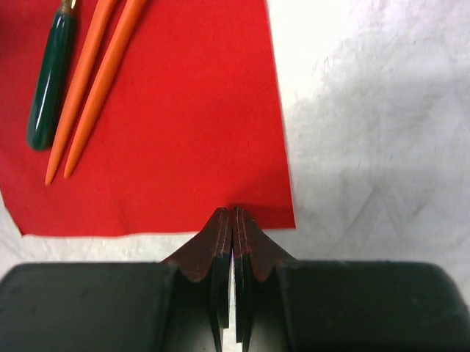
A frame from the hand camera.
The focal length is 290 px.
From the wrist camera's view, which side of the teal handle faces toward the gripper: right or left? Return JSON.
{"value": "right"}

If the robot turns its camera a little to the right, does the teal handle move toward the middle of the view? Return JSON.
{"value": "no"}

